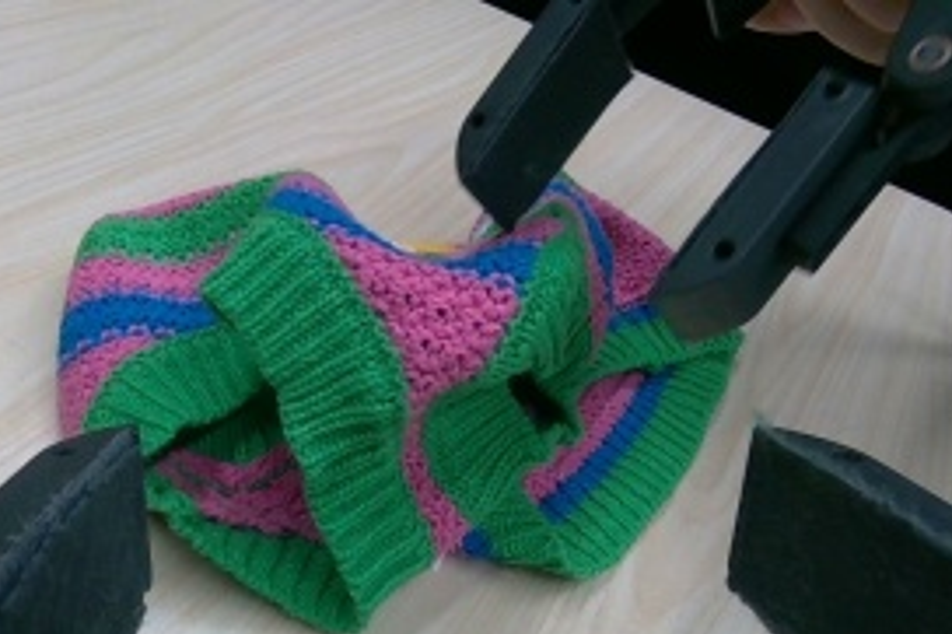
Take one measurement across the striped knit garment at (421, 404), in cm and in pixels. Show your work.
Actual span ≈ 17.5 cm
Endpoints: (59, 395), (713, 413)
Apparent span = √((713 − 59)² + (413 − 395)²) = 654 px
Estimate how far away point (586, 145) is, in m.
0.356
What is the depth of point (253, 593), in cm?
16.6
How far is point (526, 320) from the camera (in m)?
0.133
